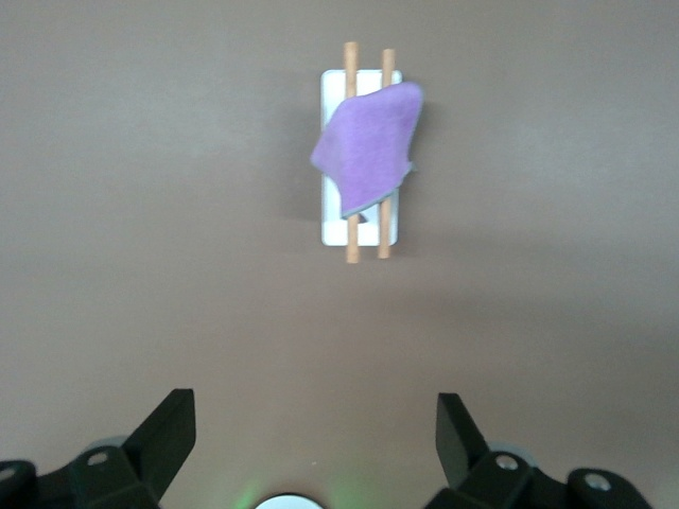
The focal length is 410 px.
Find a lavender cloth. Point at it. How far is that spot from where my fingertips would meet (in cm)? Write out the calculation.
Where the fingertips would meet: at (317, 414), depth: about 16.4 cm
Lavender cloth: at (364, 143), depth: about 45.1 cm
Ahead = object depth - fingertip depth = 45.1 - 16.4 = 28.7 cm
Right of the fingertips: about 3.4 cm
Down from the fingertips: about -18.9 cm
Straight-line distance = sqrt(ahead^2 + right^2 + down^2) = sqrt(28.7^2 + 3.4^2 + (-18.9)^2) = 34.5 cm
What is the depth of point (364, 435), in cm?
66.1
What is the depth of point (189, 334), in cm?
62.8
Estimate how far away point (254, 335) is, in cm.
62.8
